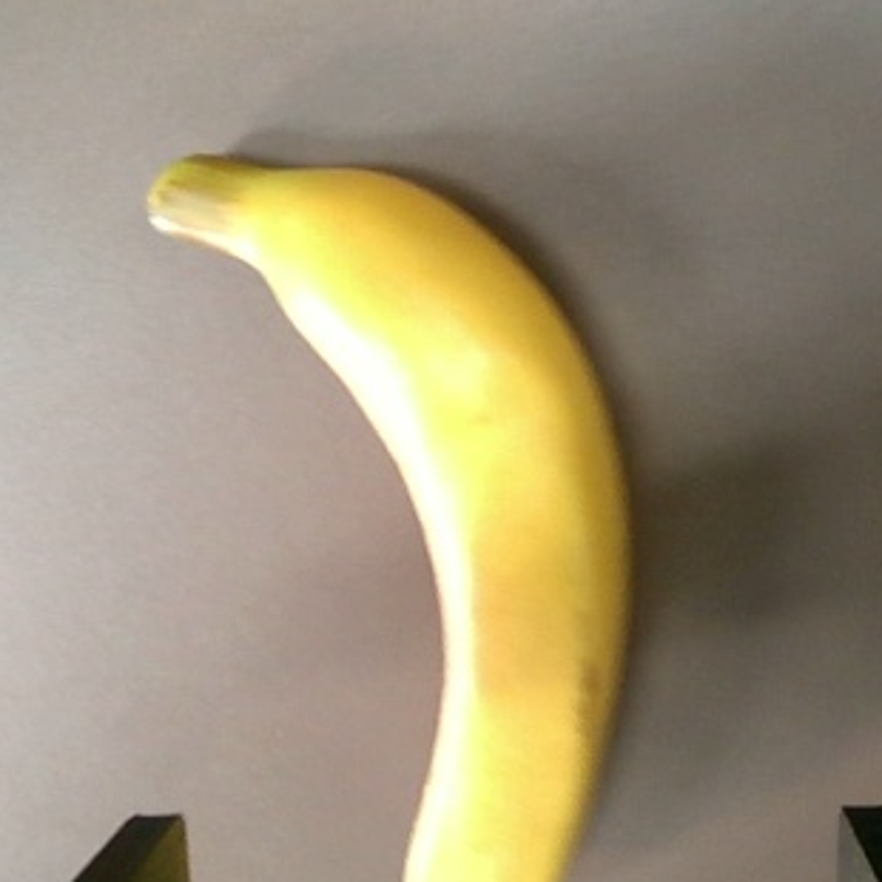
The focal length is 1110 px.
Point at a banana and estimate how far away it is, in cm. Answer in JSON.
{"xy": [445, 337], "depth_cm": 19.9}
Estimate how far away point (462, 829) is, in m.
0.23
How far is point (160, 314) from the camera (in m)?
0.24
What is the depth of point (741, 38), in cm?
19.1
